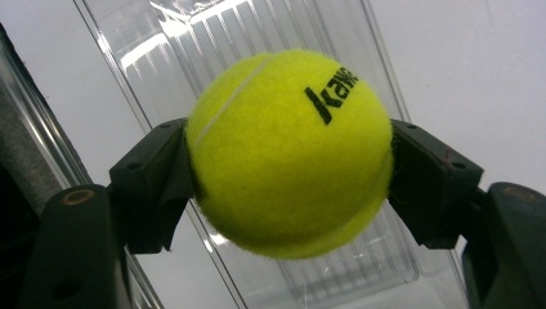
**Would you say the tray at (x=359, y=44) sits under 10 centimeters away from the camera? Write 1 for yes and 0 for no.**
0

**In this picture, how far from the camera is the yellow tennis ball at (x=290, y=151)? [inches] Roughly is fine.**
3 inches

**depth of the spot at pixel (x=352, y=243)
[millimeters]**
199 millimeters

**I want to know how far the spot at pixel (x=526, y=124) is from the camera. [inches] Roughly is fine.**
7 inches

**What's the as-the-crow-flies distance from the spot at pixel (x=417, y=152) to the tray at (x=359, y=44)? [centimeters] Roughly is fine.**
11 centimeters

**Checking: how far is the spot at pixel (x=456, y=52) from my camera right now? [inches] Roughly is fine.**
7 inches

